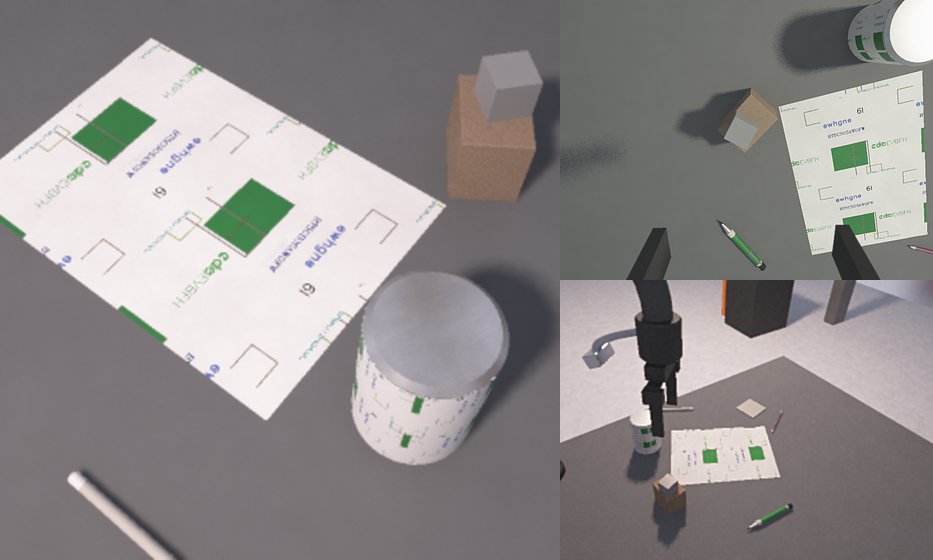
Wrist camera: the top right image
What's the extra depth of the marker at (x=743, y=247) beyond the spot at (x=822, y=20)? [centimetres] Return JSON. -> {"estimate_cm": 12.0}
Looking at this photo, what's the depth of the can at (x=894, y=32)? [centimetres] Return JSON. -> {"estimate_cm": 24.2}
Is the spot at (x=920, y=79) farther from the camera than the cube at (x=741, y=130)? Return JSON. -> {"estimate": true}
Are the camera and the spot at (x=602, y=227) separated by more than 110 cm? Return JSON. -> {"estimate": false}
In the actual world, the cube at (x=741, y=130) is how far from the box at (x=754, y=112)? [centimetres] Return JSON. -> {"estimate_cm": 3.7}
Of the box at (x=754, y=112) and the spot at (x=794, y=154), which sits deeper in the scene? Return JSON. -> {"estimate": "spot at (x=794, y=154)"}
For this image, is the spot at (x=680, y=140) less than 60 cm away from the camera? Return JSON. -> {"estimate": true}
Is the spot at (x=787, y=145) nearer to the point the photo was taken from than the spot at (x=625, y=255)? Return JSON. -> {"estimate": true}
